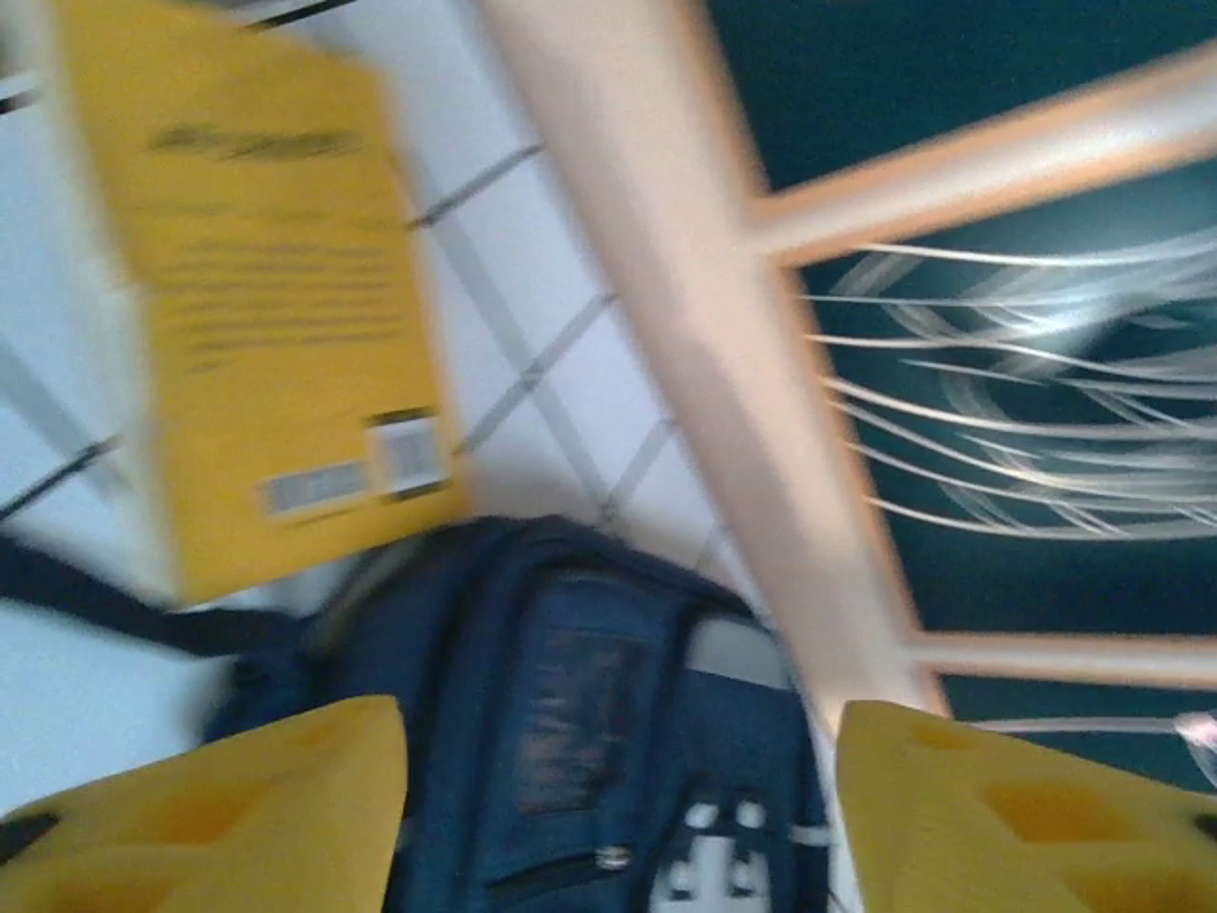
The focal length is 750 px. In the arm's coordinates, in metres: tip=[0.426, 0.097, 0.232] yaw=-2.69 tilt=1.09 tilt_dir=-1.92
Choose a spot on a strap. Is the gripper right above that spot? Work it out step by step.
Strap: at (35, 579)
Going straight down, the gripper lands at: (9, 662)
Offset right in the image ≈ 0.003 m
Offset up in the image ≈ 0.024 m
Image right, in the arm's axes = (cos(yaw), sin(yaw)) = (cos(-2.69), sin(-2.69)) = (-0.900, -0.436)
Image up, in the arm's axes = (-sin(yaw), cos(yaw)) = (0.436, -0.900)
Move = offset right · image right + offset up · image up = 0.003 · (-0.900, -0.436) + 0.024 · (0.436, -0.900) = (0.008, -0.023) m
Goal = tip + move = (0.426, 0.097) + (0.008, -0.023) = (0.434, 0.074) m
Distance to move = √(0.008² + (-0.023)²) = 0.024 m
Lined up (within 0.02 m)? 0.024 ≥ 0.02, so no
